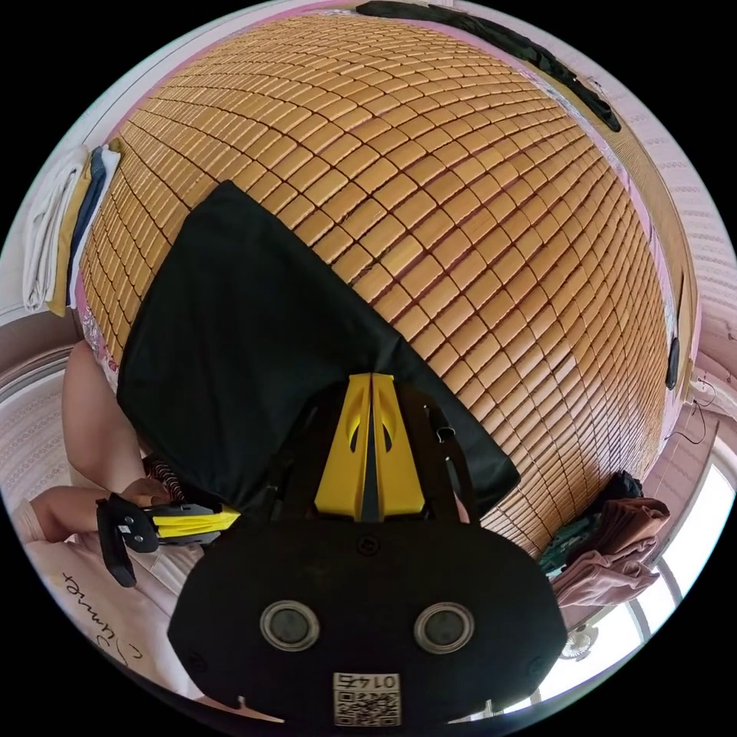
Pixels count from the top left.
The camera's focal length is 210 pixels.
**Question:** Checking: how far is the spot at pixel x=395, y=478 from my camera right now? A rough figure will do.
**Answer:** About 3 inches.

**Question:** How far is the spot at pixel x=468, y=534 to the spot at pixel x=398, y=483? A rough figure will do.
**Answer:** Straight line: 1 inch.

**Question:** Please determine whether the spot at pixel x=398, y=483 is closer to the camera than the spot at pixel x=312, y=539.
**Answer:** No

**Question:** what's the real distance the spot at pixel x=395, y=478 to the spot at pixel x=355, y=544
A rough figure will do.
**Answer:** It's about 1 inch.

